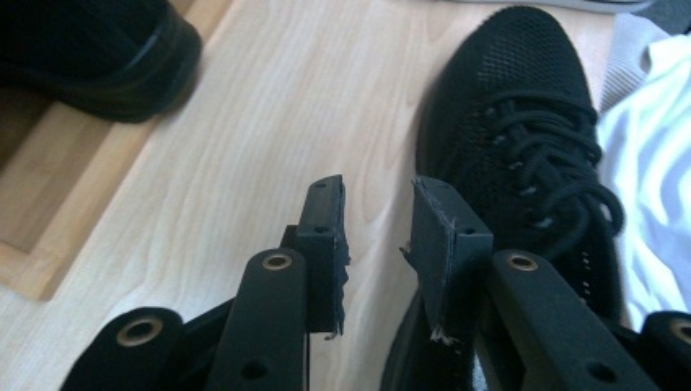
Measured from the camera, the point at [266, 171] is 236 millimeters away.
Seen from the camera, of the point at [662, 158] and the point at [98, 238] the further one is the point at [662, 158].
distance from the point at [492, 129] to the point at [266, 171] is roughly 143 millimeters
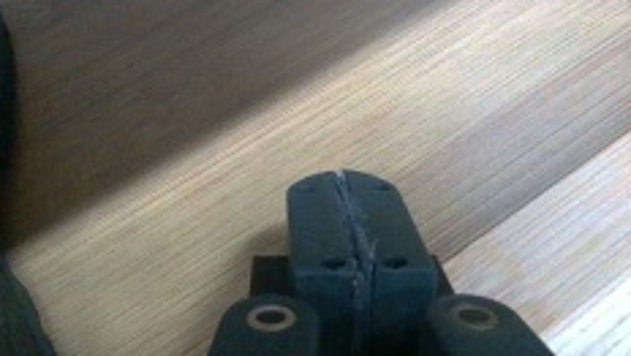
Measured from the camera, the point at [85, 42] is 162 millimeters away.
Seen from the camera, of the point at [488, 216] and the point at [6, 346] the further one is the point at [488, 216].
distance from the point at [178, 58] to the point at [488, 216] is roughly 87 millimeters
